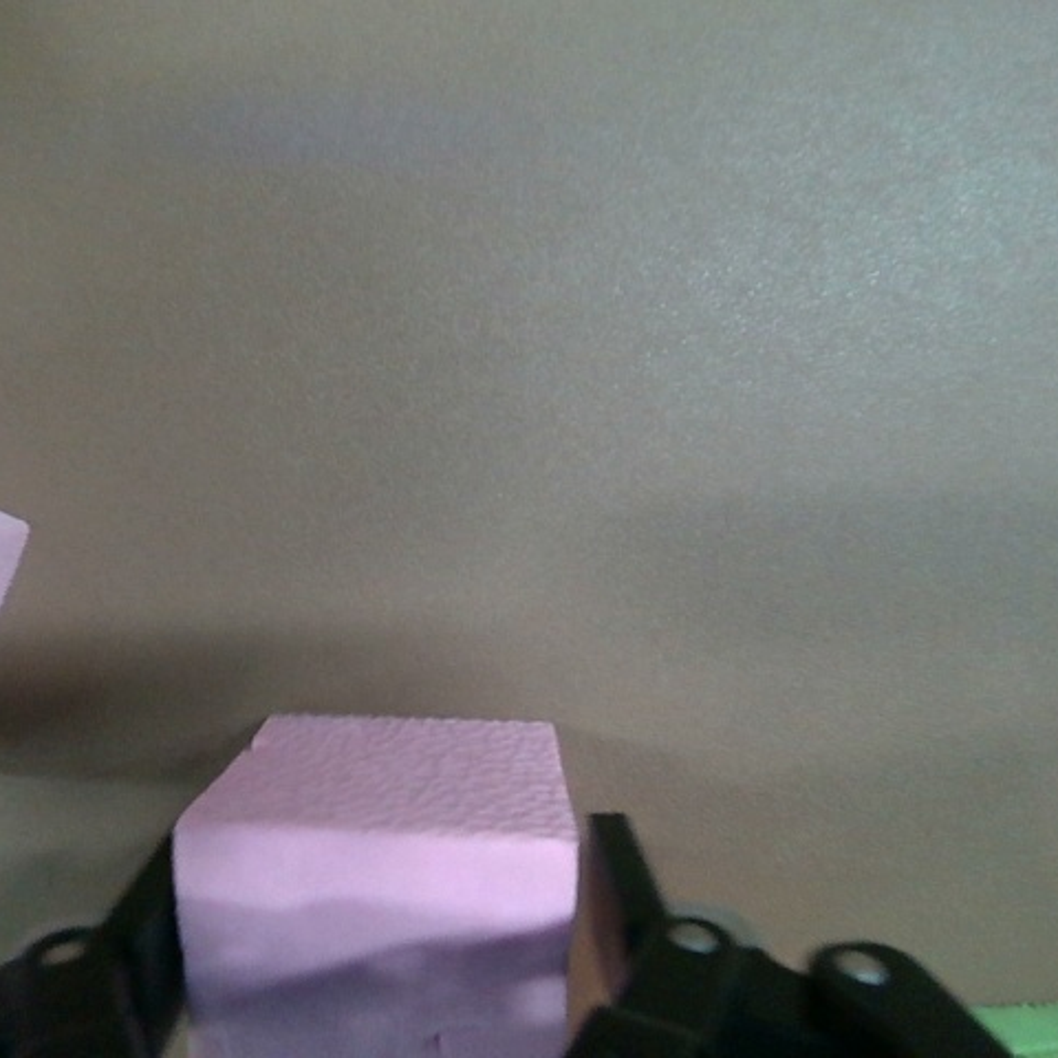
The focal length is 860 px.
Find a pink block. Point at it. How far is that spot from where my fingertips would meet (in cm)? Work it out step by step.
Where the fingertips would meet: at (405, 843), depth ~ 16.4 cm
Pink block: at (380, 865), depth ~ 12.3 cm
Forward = object depth - fingertip depth = 12.3 - 16.4 = -4.1 cm
Right of the fingertips ~ -0.1 cm
Down from the fingertips ~ -1.2 cm
Straight-line distance = sqrt(forward**2 + right**2 + down**2) = sqrt((-4.1)**2 + (-0.1)**2 + (-1.2)**2) = 4.3 cm
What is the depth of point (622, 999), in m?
0.093
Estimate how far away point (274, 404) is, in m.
0.178
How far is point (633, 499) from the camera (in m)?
0.177
